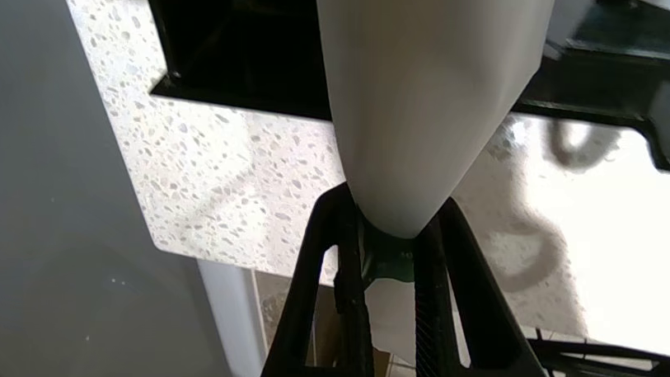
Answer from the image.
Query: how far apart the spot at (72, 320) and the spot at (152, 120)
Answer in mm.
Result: 973 mm
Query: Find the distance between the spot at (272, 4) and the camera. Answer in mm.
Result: 166 mm
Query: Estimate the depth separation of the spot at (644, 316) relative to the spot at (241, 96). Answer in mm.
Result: 87 mm
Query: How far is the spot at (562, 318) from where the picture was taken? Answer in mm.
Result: 244 mm
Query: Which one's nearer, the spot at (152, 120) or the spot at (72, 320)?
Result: The spot at (152, 120)
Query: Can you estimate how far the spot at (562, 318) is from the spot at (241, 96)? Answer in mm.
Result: 184 mm
